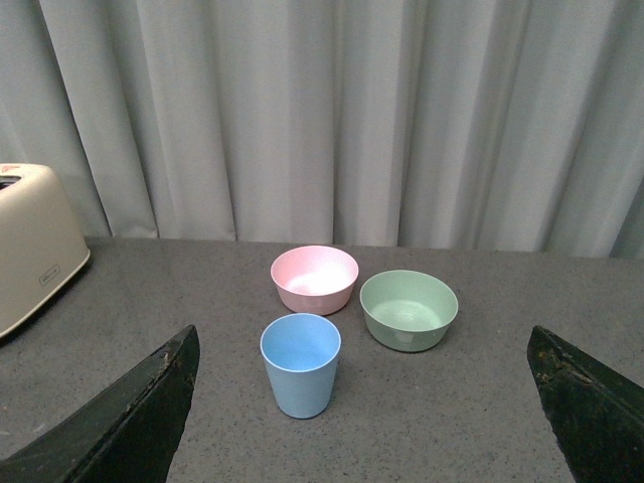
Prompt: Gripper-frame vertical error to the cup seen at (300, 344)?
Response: 9.3 in down.

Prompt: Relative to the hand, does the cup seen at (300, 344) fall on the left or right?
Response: Left.

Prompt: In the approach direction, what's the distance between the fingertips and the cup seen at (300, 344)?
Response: 9.6 in.

